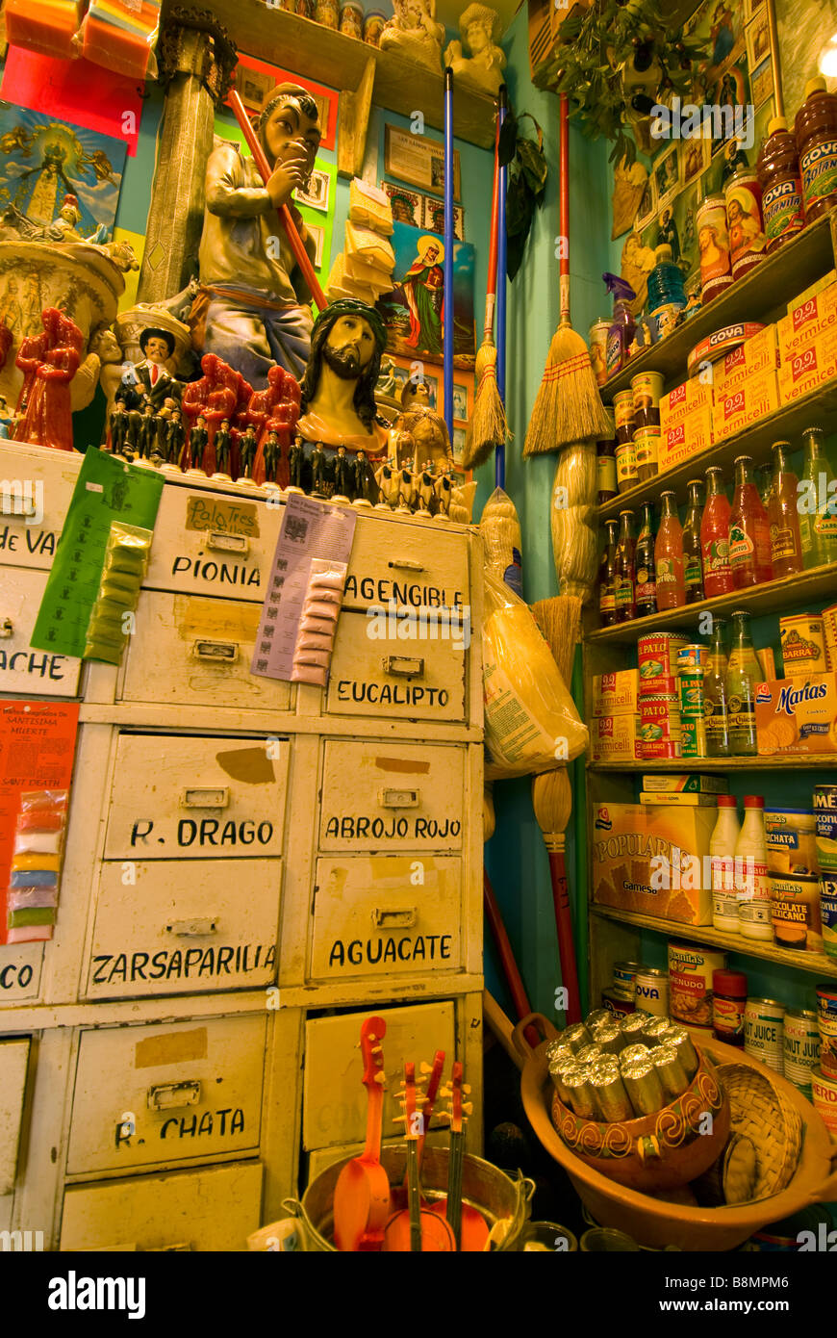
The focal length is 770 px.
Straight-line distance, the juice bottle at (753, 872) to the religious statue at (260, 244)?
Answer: The real-world distance between the juice bottle at (753, 872) and the religious statue at (260, 244) is approximately 149.4 cm.
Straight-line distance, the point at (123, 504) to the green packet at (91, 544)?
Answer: The real-world distance between the point at (123, 504) and the green packet at (91, 544) is approximately 6.9 cm.
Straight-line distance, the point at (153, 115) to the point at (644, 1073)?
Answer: The real-world distance between the point at (153, 115) and the point at (644, 1073) is approximately 203.3 cm.
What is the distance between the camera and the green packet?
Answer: The distance from the camera to the green packet is 101.0 cm.
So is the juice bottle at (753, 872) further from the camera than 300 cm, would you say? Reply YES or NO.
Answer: NO
